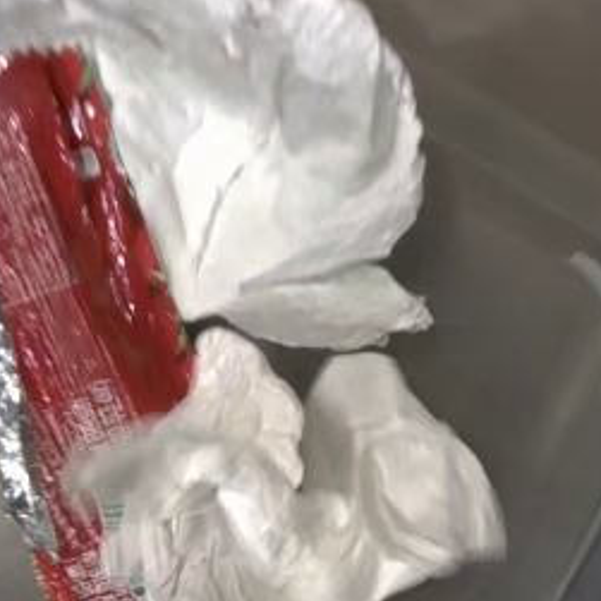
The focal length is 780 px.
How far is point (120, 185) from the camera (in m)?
0.16
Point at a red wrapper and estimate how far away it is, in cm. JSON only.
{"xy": [89, 314], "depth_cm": 16.5}
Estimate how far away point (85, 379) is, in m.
0.17
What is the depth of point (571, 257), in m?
0.20
